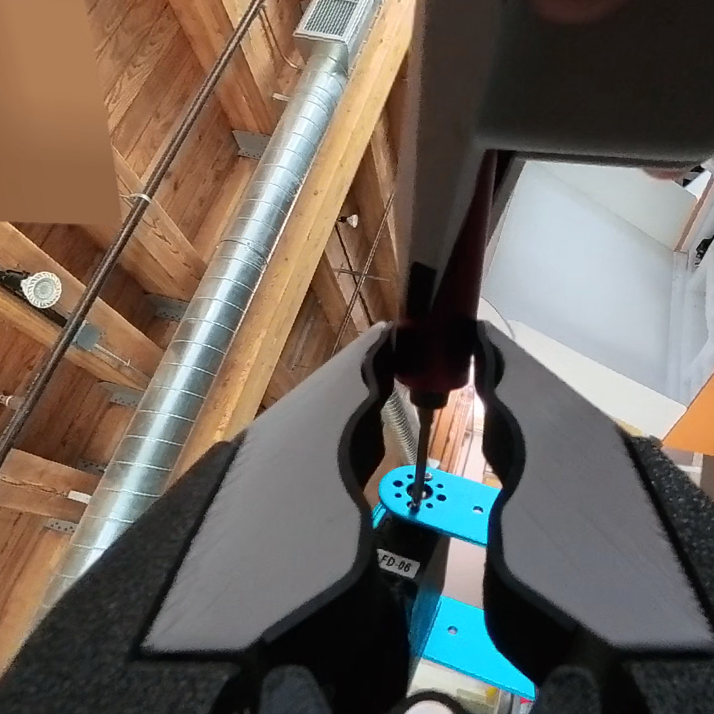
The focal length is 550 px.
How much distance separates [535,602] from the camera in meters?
0.064

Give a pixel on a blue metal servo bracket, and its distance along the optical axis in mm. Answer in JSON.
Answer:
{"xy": [441, 494], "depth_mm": 164}

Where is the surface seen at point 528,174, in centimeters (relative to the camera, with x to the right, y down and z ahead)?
(23.7, -24.4, 72.2)

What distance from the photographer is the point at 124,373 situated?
109.56 inches

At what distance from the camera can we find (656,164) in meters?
0.120

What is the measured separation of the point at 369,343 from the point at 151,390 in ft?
8.941

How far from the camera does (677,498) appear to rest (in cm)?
7.5

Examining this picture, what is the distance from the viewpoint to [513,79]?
0.292 feet

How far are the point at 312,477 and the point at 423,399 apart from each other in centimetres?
5.8

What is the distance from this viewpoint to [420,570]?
153 mm

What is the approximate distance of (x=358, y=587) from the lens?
0.228ft

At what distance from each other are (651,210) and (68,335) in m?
1.924

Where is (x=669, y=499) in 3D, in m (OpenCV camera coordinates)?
(0.047, 0.021, 0.075)

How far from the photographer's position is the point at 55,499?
2553 mm
